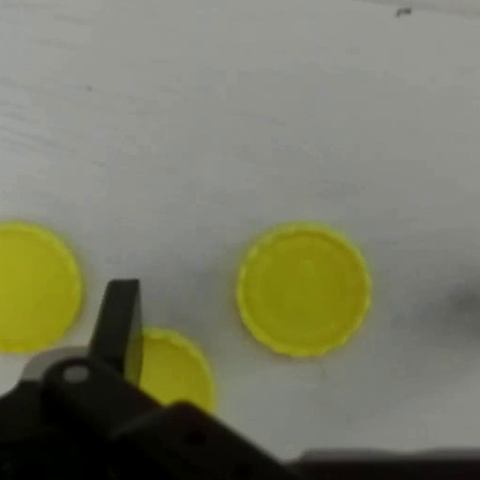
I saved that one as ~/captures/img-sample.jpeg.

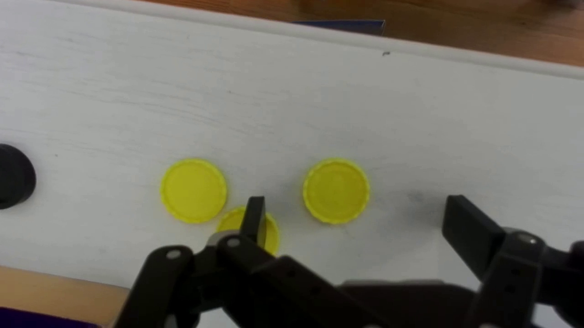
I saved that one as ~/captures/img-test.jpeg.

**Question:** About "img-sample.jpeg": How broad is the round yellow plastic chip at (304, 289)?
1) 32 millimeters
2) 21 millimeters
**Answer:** 1)

